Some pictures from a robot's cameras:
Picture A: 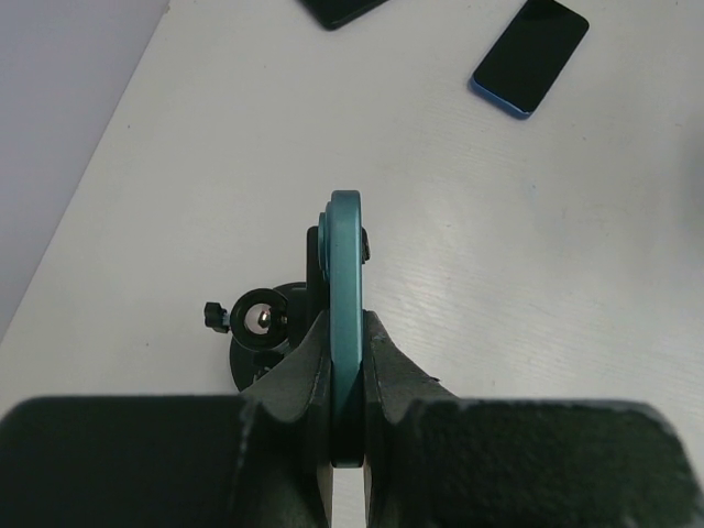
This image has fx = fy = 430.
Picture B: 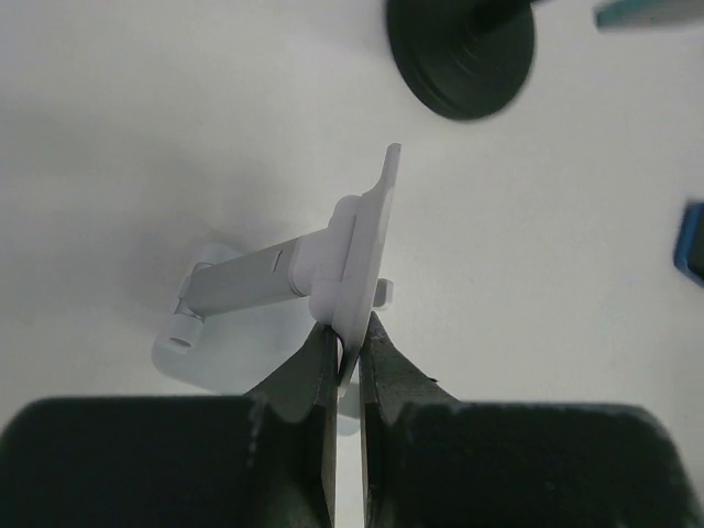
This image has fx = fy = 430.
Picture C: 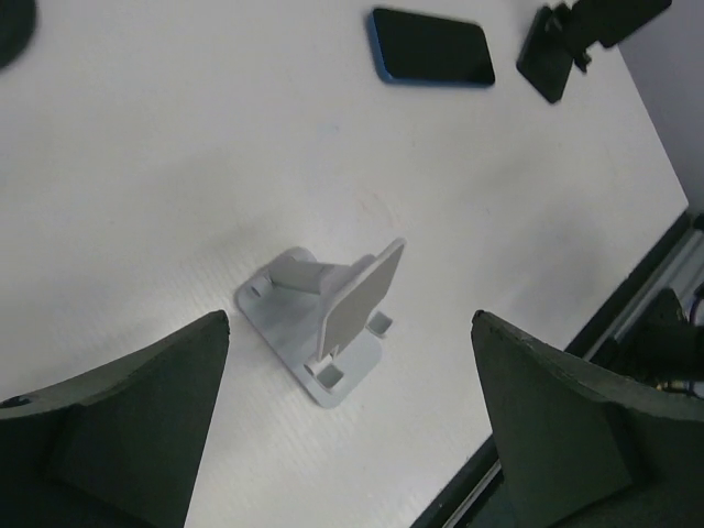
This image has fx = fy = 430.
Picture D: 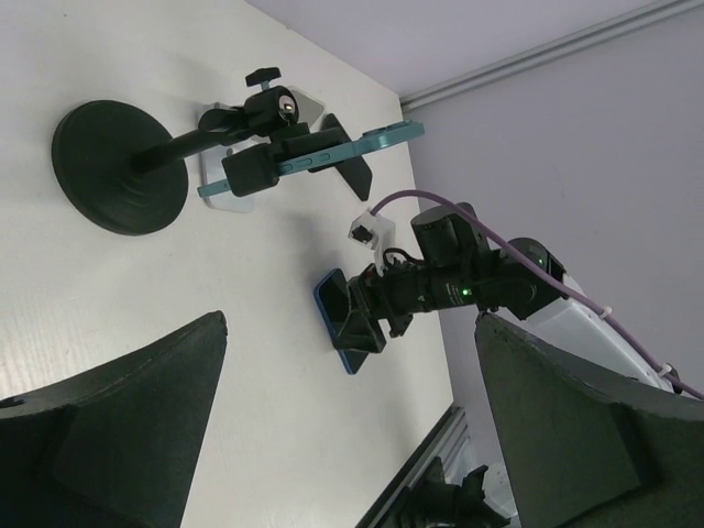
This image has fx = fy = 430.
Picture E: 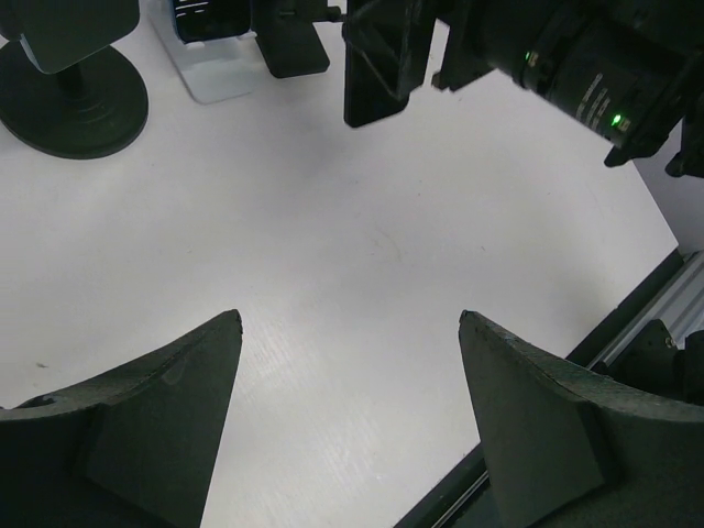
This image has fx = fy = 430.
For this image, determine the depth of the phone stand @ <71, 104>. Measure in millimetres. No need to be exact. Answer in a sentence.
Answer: In camera coordinates, the phone stand @ <71, 104> has a depth of 344 millimetres.
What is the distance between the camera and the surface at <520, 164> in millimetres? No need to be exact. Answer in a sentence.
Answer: The surface at <520, 164> lies at roughly 575 millimetres from the camera.
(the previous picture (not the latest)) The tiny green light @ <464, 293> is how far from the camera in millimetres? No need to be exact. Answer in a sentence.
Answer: The estimated depth of the tiny green light @ <464, 293> from the camera is 489 millimetres.
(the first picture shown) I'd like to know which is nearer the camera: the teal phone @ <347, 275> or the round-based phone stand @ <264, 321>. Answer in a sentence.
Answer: Looking at the teal phone @ <347, 275> and the round-based phone stand @ <264, 321>, what sits nearer the lens is the teal phone.
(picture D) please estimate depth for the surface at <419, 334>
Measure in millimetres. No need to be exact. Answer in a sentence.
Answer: The surface at <419, 334> sits 865 millimetres from the camera.
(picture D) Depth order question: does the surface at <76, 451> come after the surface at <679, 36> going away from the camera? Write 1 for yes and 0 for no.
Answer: 0
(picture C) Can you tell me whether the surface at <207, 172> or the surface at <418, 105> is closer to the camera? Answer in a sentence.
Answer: Of the surface at <207, 172> and the surface at <418, 105>, the shallower in depth is the surface at <207, 172>.
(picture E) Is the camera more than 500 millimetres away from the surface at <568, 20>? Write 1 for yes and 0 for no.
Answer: 0
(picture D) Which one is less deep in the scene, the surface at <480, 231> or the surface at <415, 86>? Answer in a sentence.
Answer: Comparing the surface at <480, 231> with the surface at <415, 86>, the nearer to the camera is the surface at <480, 231>.
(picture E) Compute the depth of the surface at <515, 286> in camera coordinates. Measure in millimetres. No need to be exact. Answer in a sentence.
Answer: Along the camera's viewing axis, the surface at <515, 286> is 519 millimetres out.
